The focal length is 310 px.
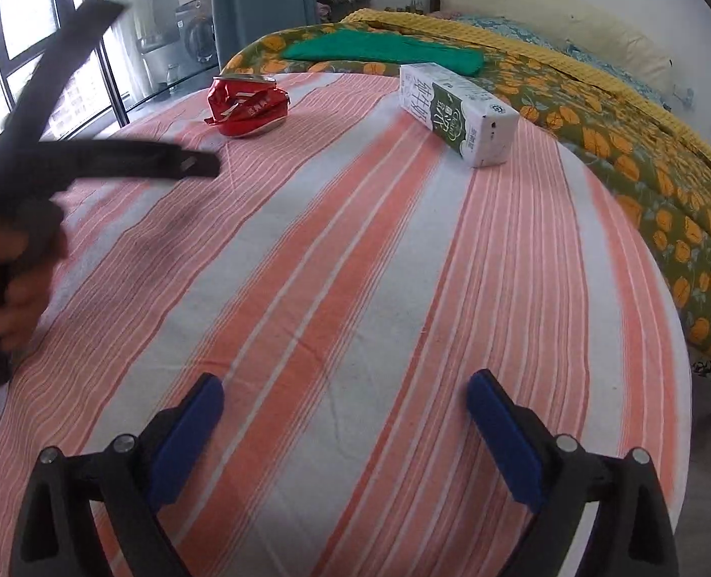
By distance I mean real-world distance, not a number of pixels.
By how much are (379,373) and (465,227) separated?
99mm

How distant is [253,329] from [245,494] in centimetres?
6.7

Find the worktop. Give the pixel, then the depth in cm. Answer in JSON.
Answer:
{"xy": [343, 266], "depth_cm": 14.5}

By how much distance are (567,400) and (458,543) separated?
7.3 cm

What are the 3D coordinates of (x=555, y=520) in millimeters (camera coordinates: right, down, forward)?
(42, 47, 40)

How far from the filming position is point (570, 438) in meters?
0.065

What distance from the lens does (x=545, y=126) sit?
1.012 ft

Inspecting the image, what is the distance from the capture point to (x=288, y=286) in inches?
5.41

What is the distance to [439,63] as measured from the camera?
374mm

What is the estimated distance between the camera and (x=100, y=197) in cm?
19.6

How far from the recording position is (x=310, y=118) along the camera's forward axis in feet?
0.827

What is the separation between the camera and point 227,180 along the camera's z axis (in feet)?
0.631

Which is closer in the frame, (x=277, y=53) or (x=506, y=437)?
(x=506, y=437)

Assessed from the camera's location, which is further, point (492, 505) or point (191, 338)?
point (191, 338)

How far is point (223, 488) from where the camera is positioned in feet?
0.276

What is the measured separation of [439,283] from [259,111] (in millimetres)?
210

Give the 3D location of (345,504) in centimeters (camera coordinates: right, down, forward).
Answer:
(-0.3, 7.1, 8.4)

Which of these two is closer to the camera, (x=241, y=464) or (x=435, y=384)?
(x=241, y=464)
